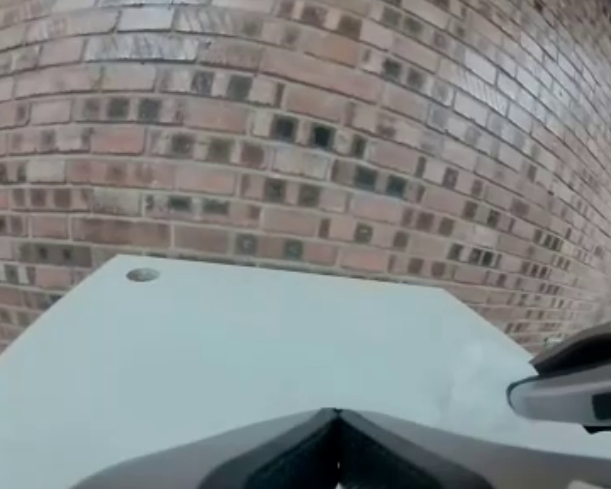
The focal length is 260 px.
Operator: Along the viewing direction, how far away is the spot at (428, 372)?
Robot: 11.2 inches
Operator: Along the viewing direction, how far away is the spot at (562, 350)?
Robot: 4.8 inches
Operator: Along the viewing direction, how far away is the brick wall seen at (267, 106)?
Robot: 18.6 inches
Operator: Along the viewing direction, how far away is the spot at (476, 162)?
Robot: 22.5 inches
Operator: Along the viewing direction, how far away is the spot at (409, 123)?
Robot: 20.5 inches
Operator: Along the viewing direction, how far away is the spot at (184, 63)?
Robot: 16.7 inches
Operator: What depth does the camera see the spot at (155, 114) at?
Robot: 17.3 inches
